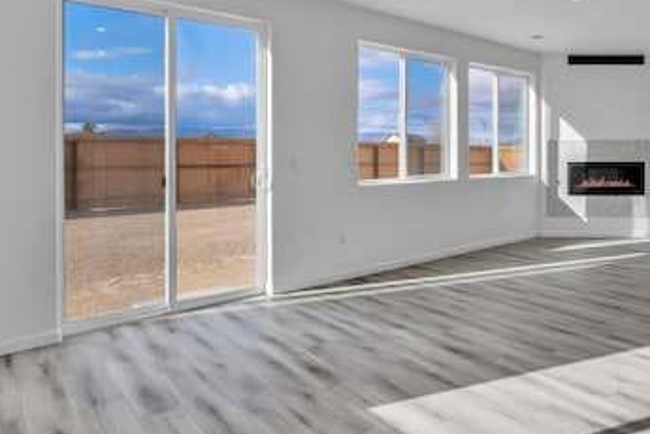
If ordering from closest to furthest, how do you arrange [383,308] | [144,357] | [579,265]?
[144,357], [383,308], [579,265]

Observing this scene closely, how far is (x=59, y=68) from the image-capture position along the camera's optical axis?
3.74 m

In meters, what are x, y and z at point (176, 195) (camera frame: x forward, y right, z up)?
(4.28, -1.11, 0.20)

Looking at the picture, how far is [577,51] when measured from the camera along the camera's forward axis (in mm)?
6661

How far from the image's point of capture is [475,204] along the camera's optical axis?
6.38 meters

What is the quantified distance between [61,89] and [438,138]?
3.94m

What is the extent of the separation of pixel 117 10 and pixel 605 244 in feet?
20.3

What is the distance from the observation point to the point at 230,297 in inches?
183

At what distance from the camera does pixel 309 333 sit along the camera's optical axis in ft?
12.4

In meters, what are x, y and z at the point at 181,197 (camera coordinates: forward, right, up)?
(4.33, -1.08, 0.19)

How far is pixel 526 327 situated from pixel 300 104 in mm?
2738

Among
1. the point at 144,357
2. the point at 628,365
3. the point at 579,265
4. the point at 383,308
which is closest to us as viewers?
the point at 628,365

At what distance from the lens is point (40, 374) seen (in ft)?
11.2

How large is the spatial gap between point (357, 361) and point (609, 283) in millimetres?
2854

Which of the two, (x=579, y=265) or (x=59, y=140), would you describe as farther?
(x=579, y=265)

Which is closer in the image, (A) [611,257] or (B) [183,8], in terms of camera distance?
(B) [183,8]

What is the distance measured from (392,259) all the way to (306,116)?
1.87 metres

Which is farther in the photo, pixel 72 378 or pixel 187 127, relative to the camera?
pixel 187 127

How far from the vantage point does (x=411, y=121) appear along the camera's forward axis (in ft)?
19.0

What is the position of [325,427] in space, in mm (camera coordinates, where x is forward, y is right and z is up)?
(2553, 32, -954)

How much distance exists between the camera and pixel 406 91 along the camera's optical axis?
565 cm

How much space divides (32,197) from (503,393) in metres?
3.15

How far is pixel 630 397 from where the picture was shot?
253 cm
